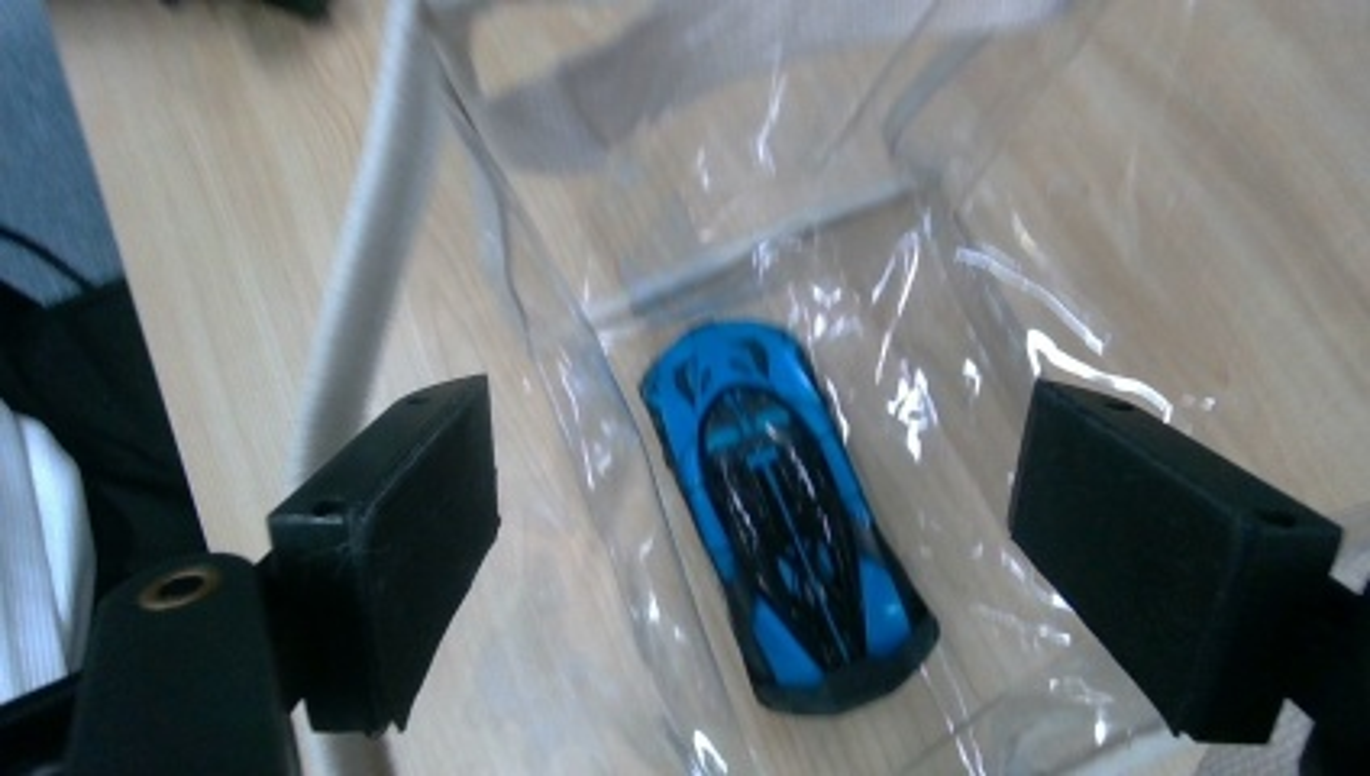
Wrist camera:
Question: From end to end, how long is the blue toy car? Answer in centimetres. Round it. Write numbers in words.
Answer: fifteen centimetres

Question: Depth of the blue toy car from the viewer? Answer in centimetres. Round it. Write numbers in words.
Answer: twenty-six centimetres

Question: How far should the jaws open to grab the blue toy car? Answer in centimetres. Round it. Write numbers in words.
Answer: six centimetres

